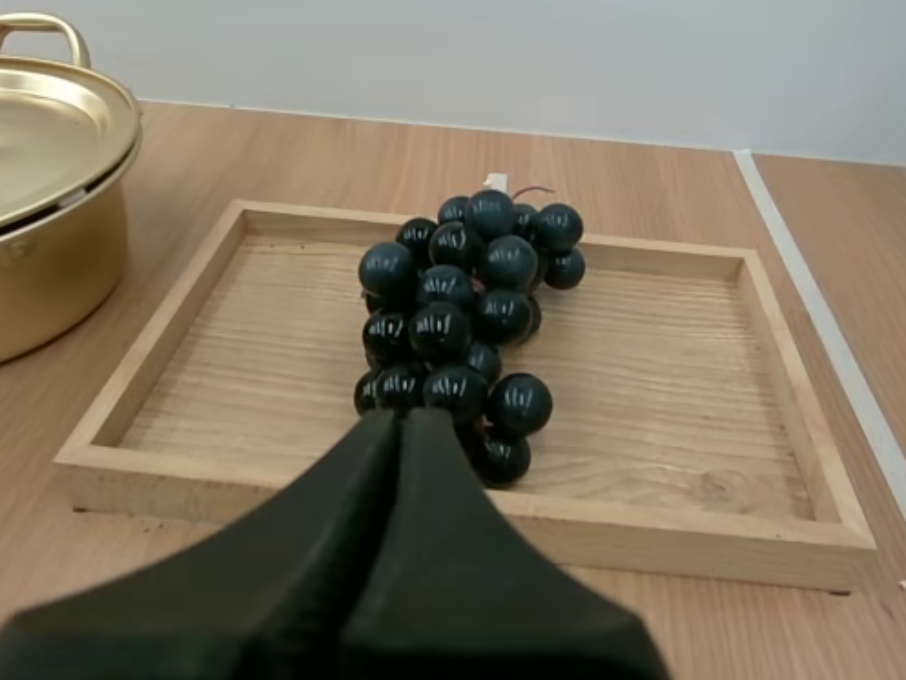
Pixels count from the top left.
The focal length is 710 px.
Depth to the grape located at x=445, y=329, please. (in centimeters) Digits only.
23.3
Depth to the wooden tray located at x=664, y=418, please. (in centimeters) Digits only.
27.5
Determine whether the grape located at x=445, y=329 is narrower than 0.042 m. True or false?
True.
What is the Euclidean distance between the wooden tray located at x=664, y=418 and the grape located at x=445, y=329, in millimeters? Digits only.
101
